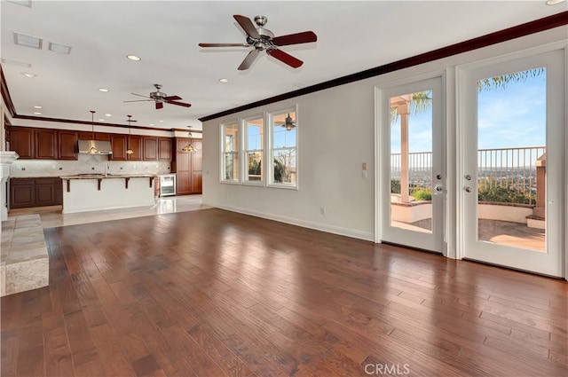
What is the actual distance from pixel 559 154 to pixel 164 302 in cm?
411

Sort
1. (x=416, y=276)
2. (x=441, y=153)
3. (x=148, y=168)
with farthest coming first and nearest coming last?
1. (x=148, y=168)
2. (x=441, y=153)
3. (x=416, y=276)

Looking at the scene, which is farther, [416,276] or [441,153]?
[441,153]

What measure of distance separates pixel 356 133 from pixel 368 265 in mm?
2192

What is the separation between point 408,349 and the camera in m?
1.76

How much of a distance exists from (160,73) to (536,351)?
17.4 ft

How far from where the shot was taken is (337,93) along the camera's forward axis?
4.75 metres

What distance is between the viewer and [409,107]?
397 centimetres

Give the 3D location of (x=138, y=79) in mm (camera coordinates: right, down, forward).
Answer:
(-2496, -1878, 4730)

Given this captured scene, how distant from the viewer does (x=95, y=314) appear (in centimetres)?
219

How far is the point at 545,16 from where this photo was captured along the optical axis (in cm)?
274

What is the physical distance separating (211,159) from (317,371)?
724 cm

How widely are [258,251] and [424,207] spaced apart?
2.41 meters

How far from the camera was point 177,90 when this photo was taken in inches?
212

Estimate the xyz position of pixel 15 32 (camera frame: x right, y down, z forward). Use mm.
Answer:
(-2997, -1744, 3070)

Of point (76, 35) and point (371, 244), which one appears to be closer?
point (76, 35)

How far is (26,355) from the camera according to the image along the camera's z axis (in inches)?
67.1

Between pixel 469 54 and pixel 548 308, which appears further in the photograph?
pixel 469 54

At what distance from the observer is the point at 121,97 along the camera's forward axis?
19.4 ft

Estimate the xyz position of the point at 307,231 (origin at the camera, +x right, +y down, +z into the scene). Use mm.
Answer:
(431, 797, 5039)

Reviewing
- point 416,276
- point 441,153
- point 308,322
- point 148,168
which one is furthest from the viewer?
point 148,168

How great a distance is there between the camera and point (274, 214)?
20.1 ft

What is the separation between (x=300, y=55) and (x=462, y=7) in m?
1.84
